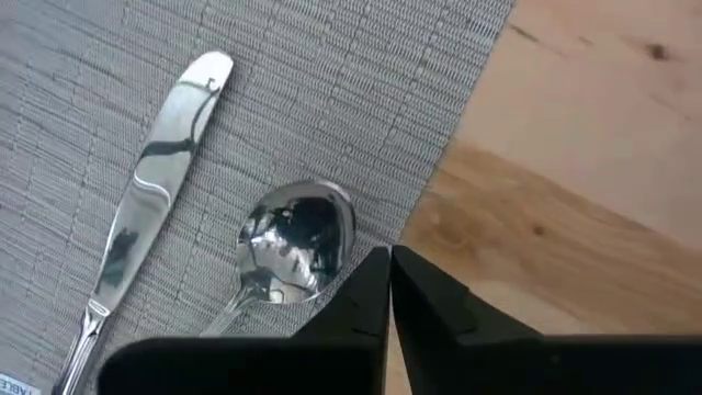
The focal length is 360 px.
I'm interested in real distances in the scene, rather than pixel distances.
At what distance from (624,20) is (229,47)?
0.129 m

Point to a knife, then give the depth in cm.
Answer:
[154, 188], 14.1 cm

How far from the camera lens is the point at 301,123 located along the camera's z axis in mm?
129

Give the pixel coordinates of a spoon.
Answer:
(293, 237)

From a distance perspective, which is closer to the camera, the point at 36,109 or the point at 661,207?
the point at 661,207

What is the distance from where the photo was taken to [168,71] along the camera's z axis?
13.4 centimetres

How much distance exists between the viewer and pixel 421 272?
0.084 metres

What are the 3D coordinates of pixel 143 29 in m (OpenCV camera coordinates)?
(-0.079, -0.064, 0.133)

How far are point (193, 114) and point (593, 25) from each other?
0.454 ft

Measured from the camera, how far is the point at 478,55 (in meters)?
0.116

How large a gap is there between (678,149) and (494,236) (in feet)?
0.202

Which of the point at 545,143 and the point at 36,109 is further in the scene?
the point at 36,109

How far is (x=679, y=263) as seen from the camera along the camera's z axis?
11.6 centimetres

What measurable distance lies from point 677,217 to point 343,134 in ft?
0.369

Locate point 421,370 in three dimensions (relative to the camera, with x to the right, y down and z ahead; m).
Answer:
(0.014, 0.036, 0.074)

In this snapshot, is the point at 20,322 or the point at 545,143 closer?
the point at 545,143

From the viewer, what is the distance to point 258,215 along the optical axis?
0.132m

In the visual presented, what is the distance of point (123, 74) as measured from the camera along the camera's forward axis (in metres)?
0.137

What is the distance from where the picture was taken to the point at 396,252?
99 millimetres
